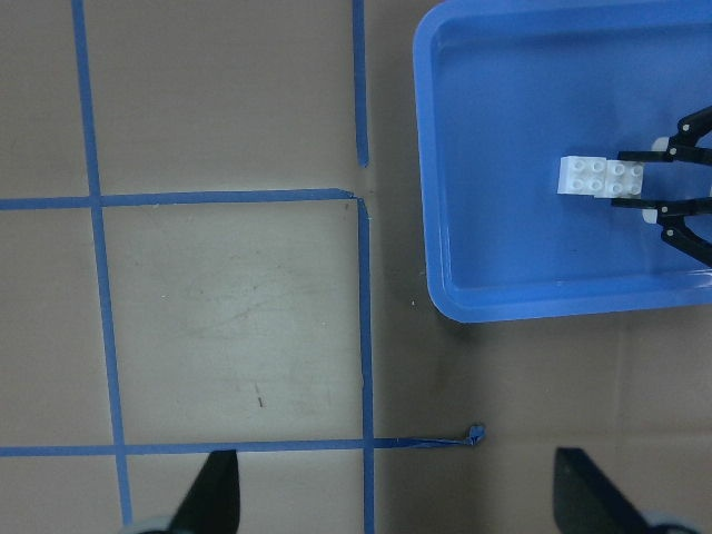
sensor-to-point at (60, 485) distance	0.505 m.
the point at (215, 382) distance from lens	0.490 m.
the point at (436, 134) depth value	0.454 m.
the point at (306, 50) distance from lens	0.447 m.
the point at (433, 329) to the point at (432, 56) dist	0.242 m.
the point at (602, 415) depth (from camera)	0.496 m.
